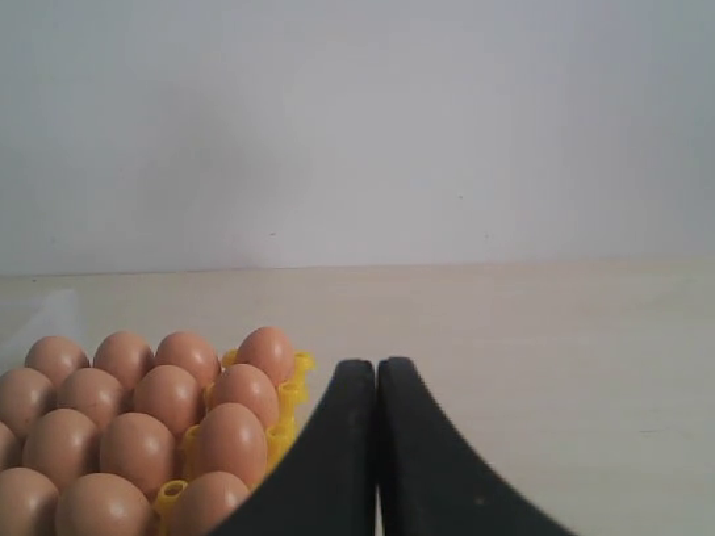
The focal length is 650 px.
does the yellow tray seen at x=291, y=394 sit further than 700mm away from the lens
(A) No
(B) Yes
(A)
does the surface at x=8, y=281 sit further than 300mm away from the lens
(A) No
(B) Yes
(B)
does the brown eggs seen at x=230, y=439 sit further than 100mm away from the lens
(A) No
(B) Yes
(B)
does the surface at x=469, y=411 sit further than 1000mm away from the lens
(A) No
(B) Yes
(A)
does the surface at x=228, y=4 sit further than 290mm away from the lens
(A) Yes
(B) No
(A)
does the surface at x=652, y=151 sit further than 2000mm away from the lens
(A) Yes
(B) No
(B)
